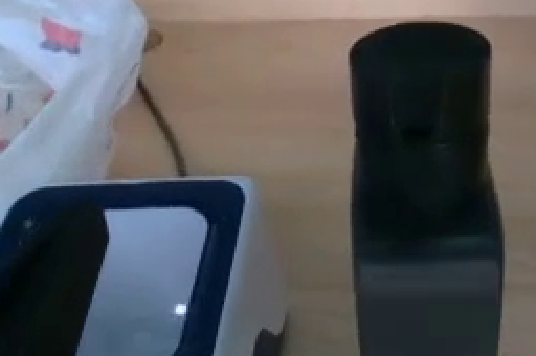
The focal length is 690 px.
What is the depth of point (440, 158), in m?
0.152
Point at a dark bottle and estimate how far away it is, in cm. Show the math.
Position in the image: (428, 246)
Endpoints: (354, 257), (503, 255)
Size in pixels = sqrt((503 - 354)**2 + (257 - 255)**2) = 149 px
Real size ~ 3.3 cm
Distance = focal length * real size / size in pixels = 690 * 3.3 / 149 = 15.3 cm
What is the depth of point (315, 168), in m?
0.368
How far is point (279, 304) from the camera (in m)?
0.267
